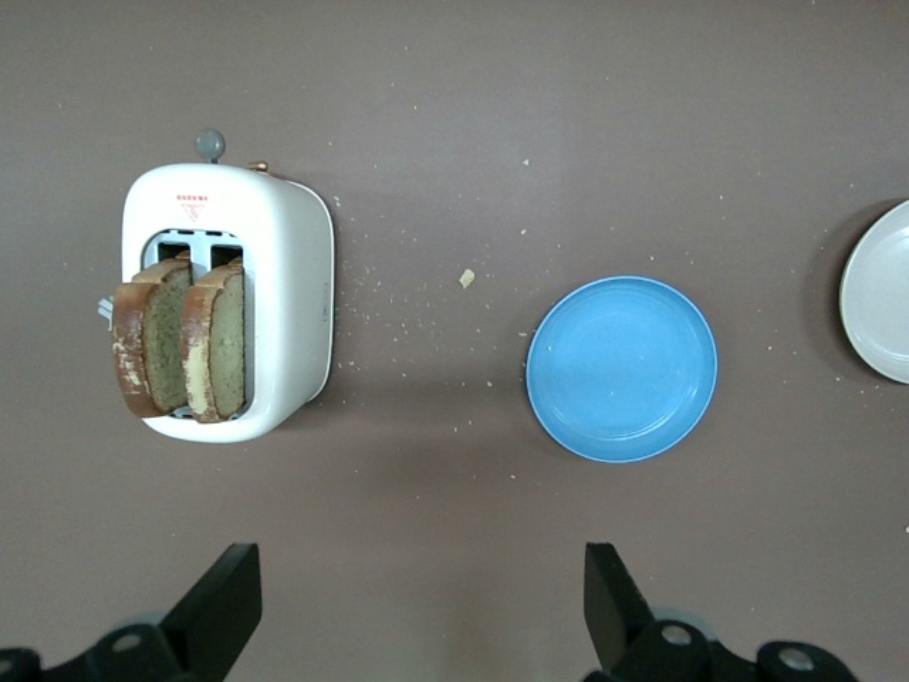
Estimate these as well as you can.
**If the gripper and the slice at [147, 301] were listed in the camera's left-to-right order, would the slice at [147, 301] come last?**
no

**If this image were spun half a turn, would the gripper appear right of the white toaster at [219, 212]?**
no

